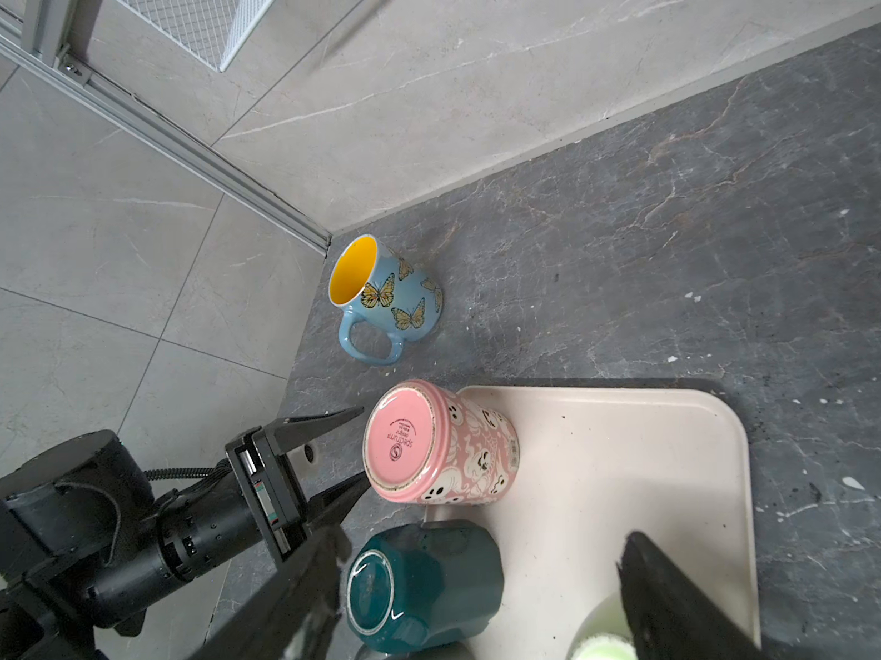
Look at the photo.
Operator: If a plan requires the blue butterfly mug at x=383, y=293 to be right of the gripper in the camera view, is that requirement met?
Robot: No
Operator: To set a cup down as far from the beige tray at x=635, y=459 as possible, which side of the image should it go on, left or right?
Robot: Left
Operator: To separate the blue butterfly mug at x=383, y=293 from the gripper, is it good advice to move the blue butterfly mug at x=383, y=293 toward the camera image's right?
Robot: No
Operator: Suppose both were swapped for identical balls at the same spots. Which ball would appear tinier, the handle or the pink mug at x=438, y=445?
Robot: The handle
